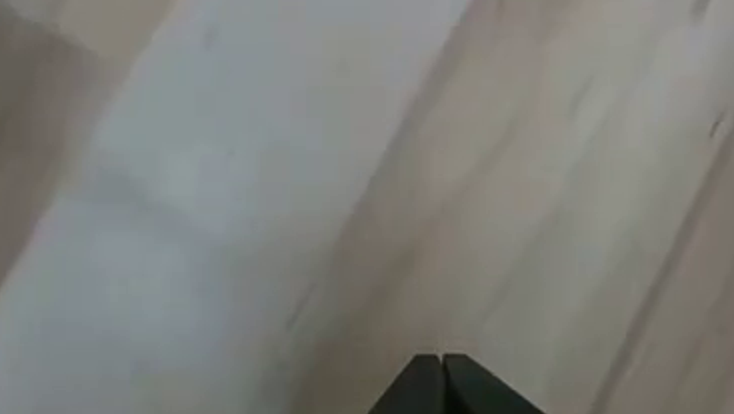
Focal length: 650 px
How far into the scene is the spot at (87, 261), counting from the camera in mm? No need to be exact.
108
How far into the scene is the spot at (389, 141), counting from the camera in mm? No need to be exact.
113
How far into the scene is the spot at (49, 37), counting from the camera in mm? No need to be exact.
111
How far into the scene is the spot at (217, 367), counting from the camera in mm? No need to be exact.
107
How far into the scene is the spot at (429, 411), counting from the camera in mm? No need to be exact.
79
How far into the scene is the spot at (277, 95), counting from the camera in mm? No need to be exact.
113
